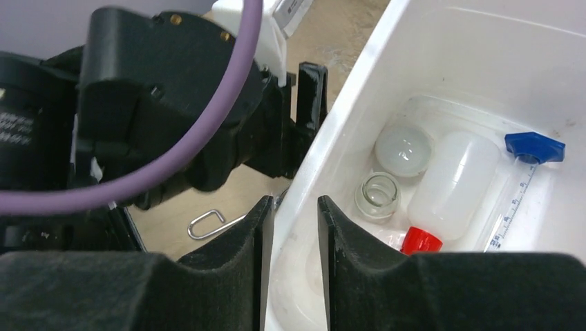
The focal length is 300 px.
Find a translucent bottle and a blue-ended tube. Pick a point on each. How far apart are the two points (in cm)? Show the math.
Translucent bottle: at (452, 182), depth ≈ 29.7 cm
Blue-ended tube: at (514, 189), depth ≈ 31.5 cm
Gap in the image plane ≈ 7.7 cm
Depth gap = 31.5 - 29.7 = 1.8 cm
Straight-line distance = sqrt(gap in the image plane^2 + depth gap^2) = sqrt(7.7^2 + 1.8^2) = 7.9 cm
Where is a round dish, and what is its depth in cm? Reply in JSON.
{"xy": [403, 147], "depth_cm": 34.1}
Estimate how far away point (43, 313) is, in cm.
3.0
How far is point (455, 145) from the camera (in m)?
0.311
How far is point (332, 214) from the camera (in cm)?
11.3
